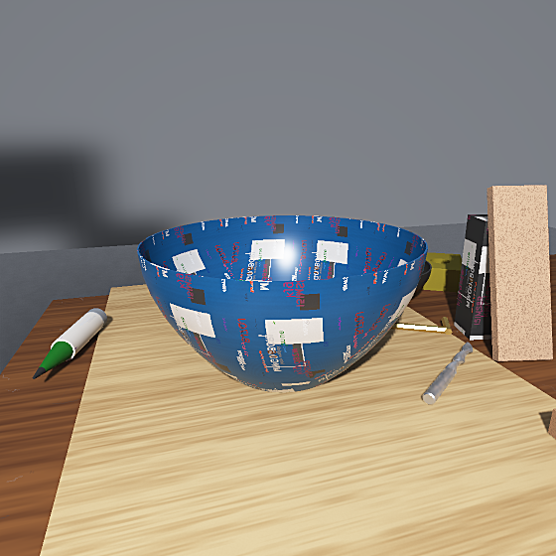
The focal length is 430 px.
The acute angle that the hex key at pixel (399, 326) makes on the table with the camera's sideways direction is 14 degrees.
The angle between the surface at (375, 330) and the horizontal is 64 degrees.
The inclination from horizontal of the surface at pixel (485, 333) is 90 degrees.
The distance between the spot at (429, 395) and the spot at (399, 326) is 115 mm.
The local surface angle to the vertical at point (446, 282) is 0 degrees.
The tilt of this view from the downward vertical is 72 degrees.
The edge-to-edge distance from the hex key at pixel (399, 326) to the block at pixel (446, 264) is 98 mm.
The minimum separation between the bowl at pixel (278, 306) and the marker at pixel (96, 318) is 88 mm.
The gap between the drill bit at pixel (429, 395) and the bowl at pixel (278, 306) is 43 mm.
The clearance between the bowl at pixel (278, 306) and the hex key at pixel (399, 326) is 39 mm.
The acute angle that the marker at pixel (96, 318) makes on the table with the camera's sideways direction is 90 degrees.
